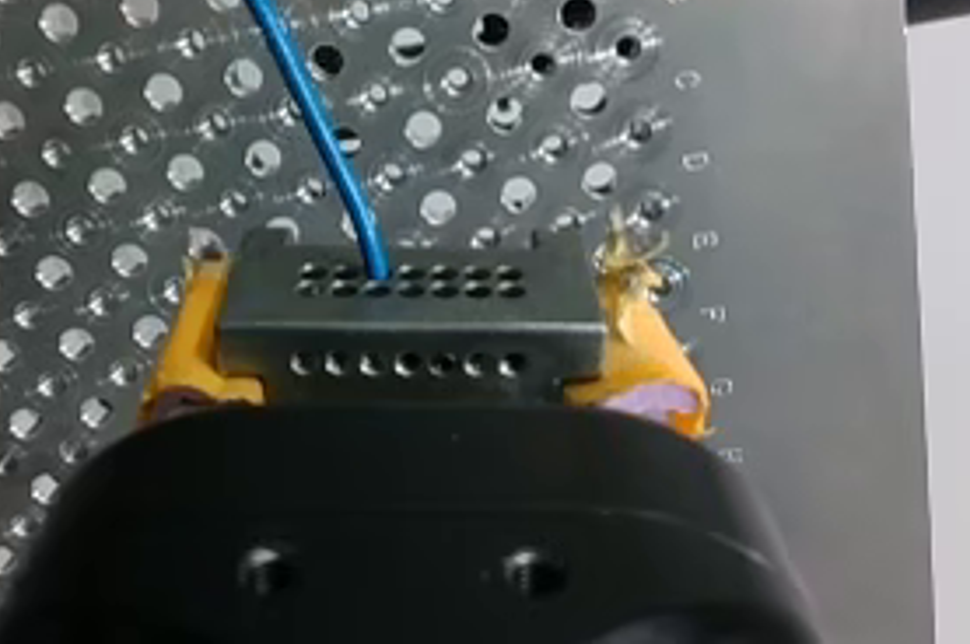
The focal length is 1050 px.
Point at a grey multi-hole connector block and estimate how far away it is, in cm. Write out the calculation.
Location: (477, 327)
Opposite edges: (222, 316), (600, 316)
Apparent size = 600 - 222 = 378 px
True size ≈ 4.3 cm
Depth = focal length · true size / apparent size = 1050 · 4.3 / 378 = 11.9 cm
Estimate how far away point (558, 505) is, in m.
0.079
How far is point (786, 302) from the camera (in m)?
0.266
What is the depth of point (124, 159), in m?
0.263
